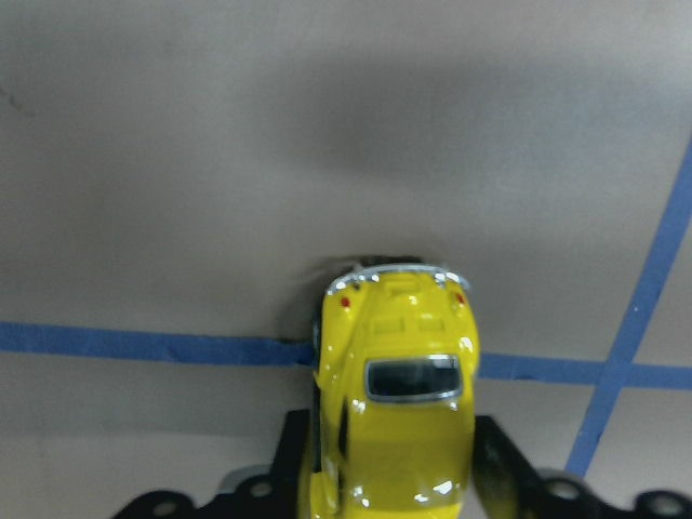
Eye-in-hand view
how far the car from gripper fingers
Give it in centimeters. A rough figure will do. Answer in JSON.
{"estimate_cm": 5}
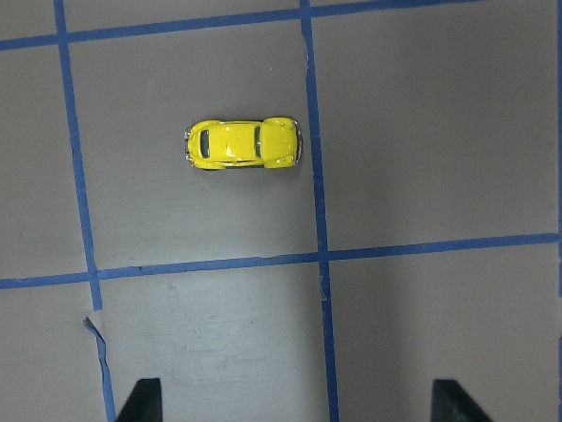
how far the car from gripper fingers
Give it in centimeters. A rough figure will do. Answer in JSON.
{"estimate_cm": 29}
